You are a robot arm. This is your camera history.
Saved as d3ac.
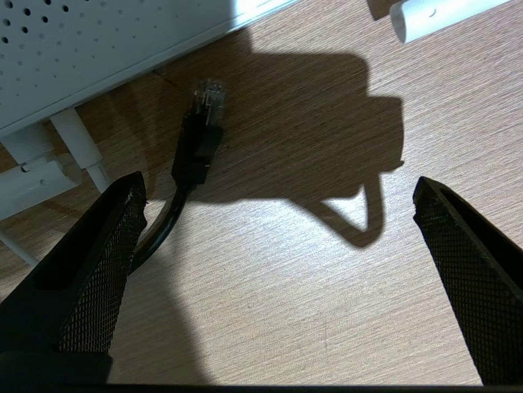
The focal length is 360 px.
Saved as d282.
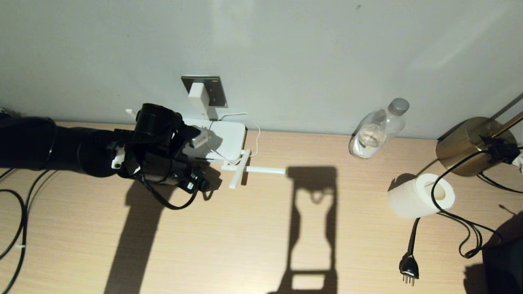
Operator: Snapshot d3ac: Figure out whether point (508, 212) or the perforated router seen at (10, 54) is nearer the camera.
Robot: perforated router seen at (10, 54)
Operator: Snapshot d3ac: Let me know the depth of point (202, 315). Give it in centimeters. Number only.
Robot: 17.1
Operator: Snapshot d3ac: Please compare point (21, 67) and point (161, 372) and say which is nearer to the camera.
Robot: point (21, 67)
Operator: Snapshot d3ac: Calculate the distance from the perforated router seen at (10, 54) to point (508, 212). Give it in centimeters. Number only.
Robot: 18.8
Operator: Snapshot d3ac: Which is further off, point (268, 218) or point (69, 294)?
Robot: point (268, 218)
